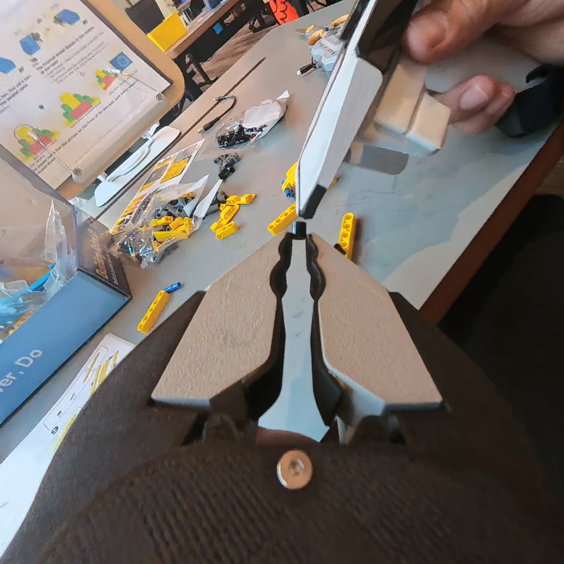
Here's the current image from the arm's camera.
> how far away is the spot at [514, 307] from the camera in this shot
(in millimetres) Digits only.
187
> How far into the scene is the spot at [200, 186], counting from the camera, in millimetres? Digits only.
322
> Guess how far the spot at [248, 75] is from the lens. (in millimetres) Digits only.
595
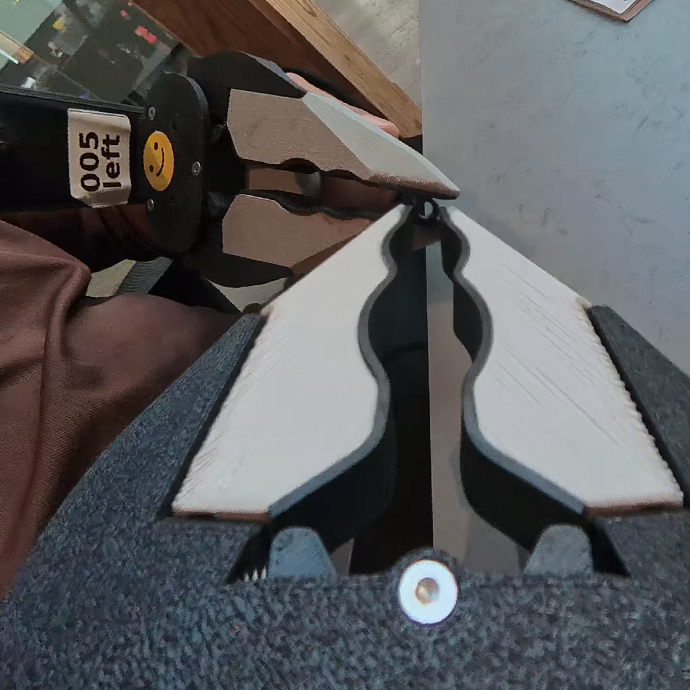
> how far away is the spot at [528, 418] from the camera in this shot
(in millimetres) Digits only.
74
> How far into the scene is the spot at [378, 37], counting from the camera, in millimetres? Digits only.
2057
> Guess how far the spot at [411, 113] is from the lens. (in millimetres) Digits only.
1108
